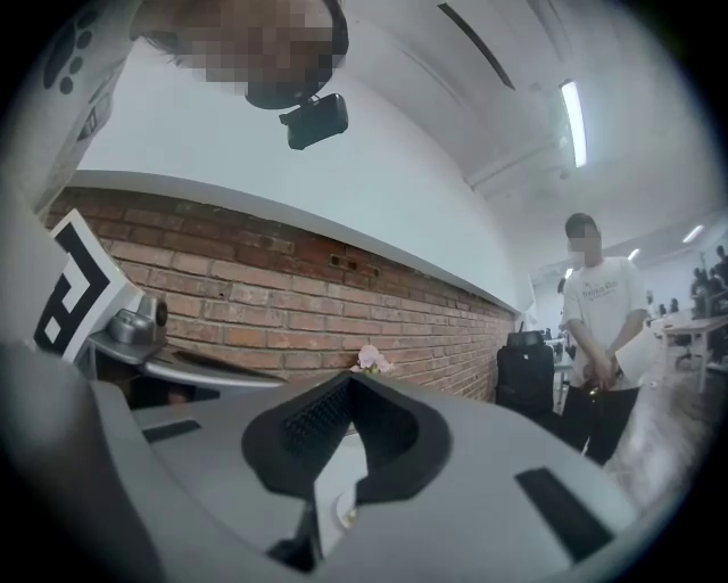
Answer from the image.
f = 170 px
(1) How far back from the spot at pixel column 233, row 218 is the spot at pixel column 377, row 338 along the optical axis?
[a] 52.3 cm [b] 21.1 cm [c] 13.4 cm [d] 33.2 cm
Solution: b
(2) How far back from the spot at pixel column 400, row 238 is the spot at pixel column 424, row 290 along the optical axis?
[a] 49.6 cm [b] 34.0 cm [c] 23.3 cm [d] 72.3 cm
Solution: c
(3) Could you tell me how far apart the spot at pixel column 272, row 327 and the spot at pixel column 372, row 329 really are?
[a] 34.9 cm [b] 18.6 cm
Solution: a
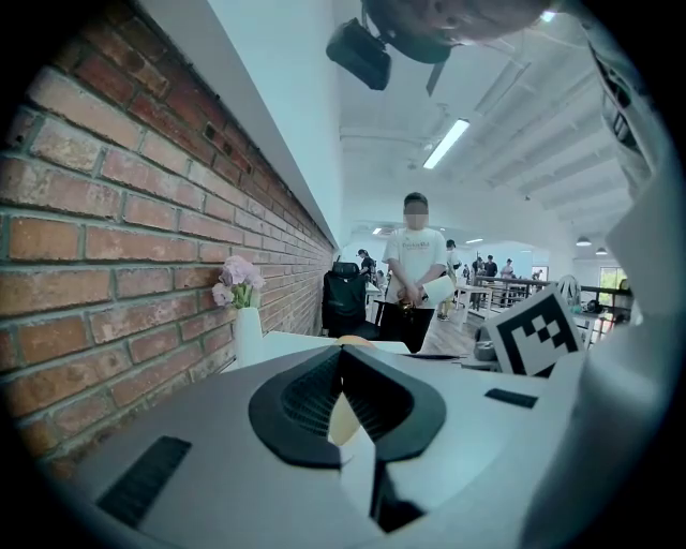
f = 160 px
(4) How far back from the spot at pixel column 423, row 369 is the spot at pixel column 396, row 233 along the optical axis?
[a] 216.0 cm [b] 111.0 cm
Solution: b
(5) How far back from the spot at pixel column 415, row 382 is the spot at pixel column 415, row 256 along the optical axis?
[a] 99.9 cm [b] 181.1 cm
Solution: a
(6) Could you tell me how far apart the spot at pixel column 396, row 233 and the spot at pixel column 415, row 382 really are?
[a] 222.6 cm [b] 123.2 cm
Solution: b
